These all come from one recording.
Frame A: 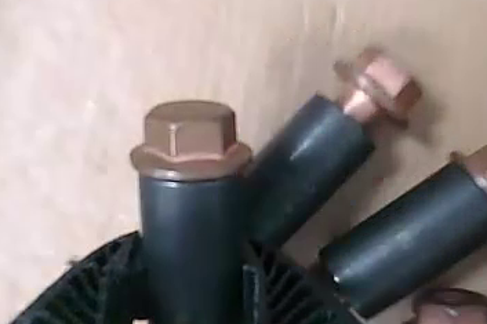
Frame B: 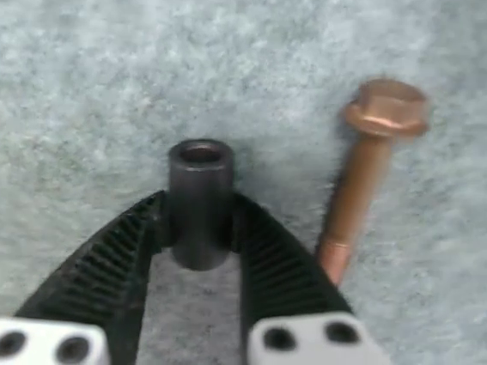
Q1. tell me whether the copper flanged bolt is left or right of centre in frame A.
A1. Right

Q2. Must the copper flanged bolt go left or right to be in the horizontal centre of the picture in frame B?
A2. Left

